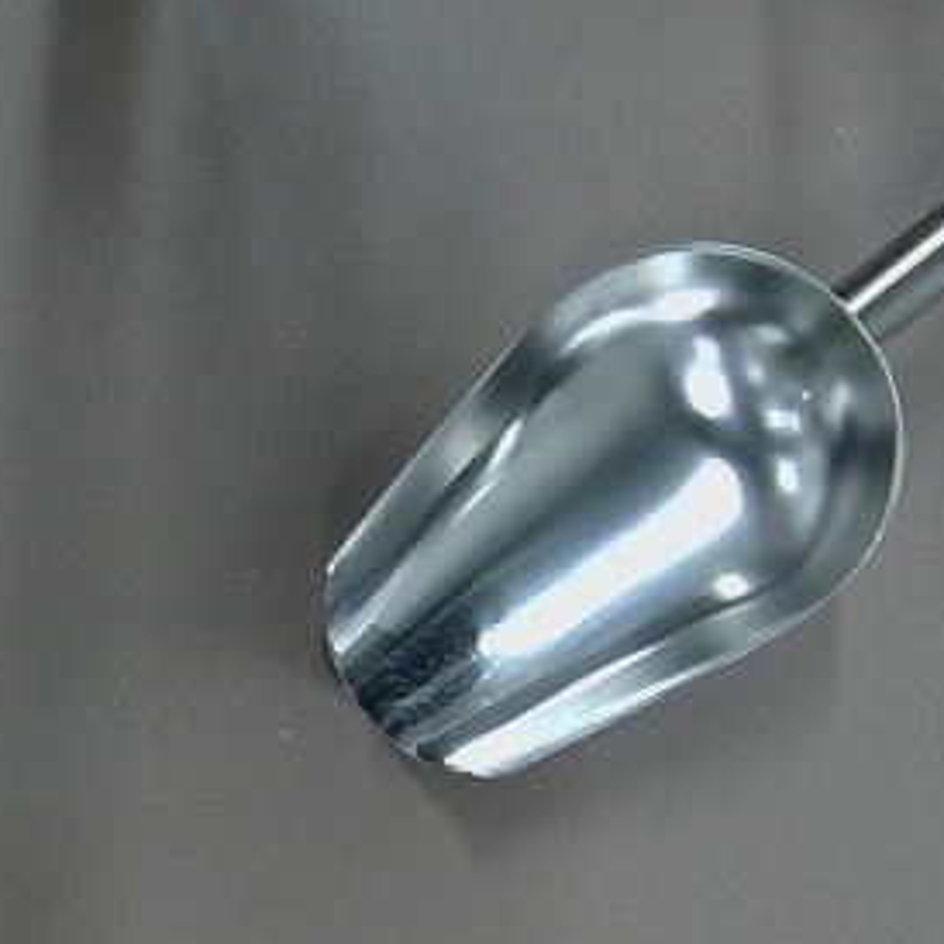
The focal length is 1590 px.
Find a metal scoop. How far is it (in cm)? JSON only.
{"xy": [663, 480], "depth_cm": 39.5}
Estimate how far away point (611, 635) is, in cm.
39.2
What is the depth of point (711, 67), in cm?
43.8
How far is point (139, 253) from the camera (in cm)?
42.4
